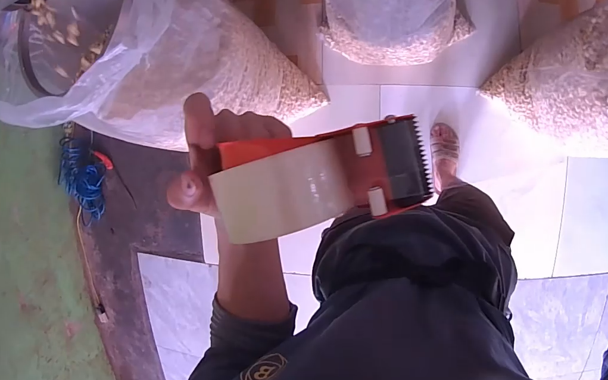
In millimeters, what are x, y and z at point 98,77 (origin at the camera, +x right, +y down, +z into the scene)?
(-300, -155, 452)

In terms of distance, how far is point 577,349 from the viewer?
1470 mm

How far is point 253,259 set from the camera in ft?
1.193

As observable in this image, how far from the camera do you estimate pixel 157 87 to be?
2.549 ft

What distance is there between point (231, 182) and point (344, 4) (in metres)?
0.884

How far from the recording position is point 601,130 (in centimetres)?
62.8

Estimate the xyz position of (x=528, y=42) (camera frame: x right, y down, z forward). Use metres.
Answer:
(0.938, -0.614, 1.240)

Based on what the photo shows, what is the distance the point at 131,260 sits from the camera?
1974 mm

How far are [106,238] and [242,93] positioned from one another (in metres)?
1.587

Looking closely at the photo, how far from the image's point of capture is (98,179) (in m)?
1.912

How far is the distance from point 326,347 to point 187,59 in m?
0.646

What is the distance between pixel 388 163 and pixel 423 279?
0.838 ft

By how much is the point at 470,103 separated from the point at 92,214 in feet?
7.025

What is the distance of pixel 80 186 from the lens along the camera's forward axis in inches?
75.78

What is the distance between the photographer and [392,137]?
0.749 ft

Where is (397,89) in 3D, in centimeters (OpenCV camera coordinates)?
(37.1, -40.1, 139.1)

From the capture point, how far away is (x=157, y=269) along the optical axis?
193.9cm
